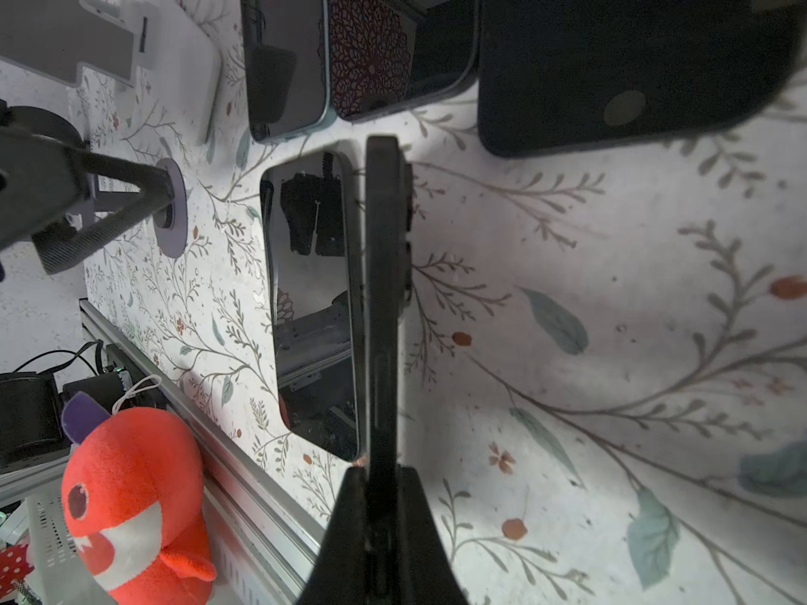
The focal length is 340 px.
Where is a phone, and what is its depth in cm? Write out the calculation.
Location: (309, 208)
Edge pixels: (304, 156), (332, 453)
Size in pixels = sqrt((332 - 304)^2 + (453 - 156)^2) = 298 px
True size: about 14.6 cm
Distance from the camera = focal length * true size / size in pixels = 340 * 14.6 / 298 = 16.7 cm
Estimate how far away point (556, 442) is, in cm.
11.6
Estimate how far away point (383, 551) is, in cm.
7.7
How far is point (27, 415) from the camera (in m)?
0.33
